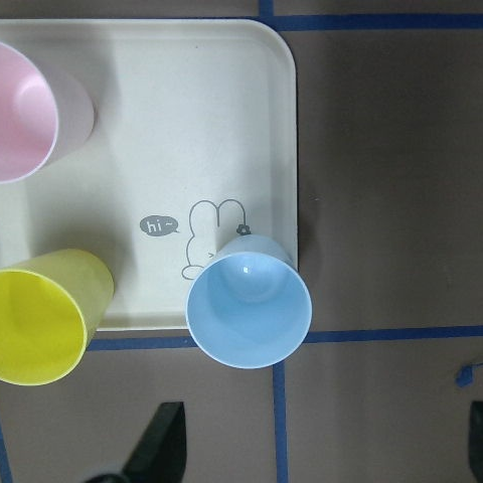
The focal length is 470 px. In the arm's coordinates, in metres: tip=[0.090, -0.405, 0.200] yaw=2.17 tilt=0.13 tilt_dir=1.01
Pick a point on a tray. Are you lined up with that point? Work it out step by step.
Tray: pixel (184, 168)
Where the gripper would land: (305, 288)
Gap right in the image ≈ -0.082 m
Gap up in the image ≈ 0.070 m
Image right, in the arm's axes = (cos(yaw), sin(yaw)) = (cos(2.17), sin(2.17)) = (-0.564, 0.826)
Image up, in the arm's axes = (-sin(yaw), cos(yaw)) = (-0.826, -0.564)
Move = gap right · image right + gap up · image up = -0.082 · (-0.564, 0.826) + 0.070 · (-0.826, -0.564) = (-0.012, -0.107) m
Goal = tip + move = (0.090, -0.405) + (-0.012, -0.107) = (0.078, -0.512) m
Length of the move = √((-0.012)² + (-0.107)²) = 0.108 m
Lined up (within 0.02 m)? 0.108 ≥ 0.02, so no
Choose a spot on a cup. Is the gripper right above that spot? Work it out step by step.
Cup: pixel (38, 307)
Where the gripper would land: (305, 288)
Gap right in the image ≈ -0.188 m
Gap up in the image ≈ -0.023 m
Image right, in the arm's axes = (cos(yaw), sin(yaw)) = (cos(2.17), sin(2.17)) = (-0.564, 0.826)
Image up, in the arm's axes = (-sin(yaw), cos(yaw)) = (-0.826, -0.564)
Move = gap right · image right + gap up · image up = -0.188 · (-0.564, 0.826) + (-0.023) · (-0.826, -0.564) = (0.125, -0.142) m
Goal = tip + move = (0.090, -0.405) + (0.125, -0.142) = (0.215, -0.547) m
Length of the move = √(0.125² + (-0.142)²) = 0.189 m
Lined up (within 0.02 m)? 0.189 ≥ 0.02, so no
